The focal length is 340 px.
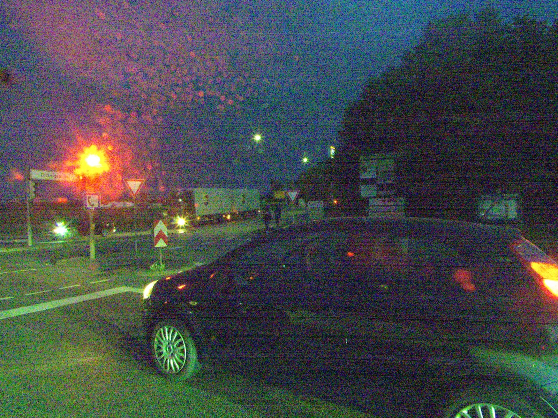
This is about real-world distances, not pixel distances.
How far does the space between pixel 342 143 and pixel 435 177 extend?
7816 millimetres

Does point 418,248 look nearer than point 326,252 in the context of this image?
Yes

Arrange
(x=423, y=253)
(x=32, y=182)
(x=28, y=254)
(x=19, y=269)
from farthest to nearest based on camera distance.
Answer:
(x=32, y=182)
(x=28, y=254)
(x=19, y=269)
(x=423, y=253)

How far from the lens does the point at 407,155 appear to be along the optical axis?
2432 cm

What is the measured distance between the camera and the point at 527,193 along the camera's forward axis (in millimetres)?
21495

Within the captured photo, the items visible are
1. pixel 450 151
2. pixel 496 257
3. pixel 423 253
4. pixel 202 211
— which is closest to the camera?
pixel 496 257

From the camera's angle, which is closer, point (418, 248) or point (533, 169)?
point (418, 248)

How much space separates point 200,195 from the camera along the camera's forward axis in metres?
35.7

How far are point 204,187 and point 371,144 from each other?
1866cm

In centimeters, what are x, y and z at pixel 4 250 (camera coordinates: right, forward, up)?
(-1257, 1511, -182)

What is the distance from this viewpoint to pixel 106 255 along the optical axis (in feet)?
40.3

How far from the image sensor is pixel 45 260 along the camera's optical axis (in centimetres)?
1193

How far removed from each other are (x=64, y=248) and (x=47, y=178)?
13.0 feet

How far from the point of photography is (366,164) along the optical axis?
84.4 feet

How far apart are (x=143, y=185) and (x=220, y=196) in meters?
25.8

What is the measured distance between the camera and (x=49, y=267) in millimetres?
10190

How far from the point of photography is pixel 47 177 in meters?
17.3

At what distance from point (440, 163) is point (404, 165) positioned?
9.33 ft

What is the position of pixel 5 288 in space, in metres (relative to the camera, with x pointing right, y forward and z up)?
(-5.87, 7.07, -1.64)

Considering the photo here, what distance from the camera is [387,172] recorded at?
25.1 metres

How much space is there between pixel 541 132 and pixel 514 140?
141 cm

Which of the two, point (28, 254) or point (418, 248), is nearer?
point (418, 248)

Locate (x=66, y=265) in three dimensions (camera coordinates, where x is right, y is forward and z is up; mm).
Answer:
(-6789, 10617, -1734)
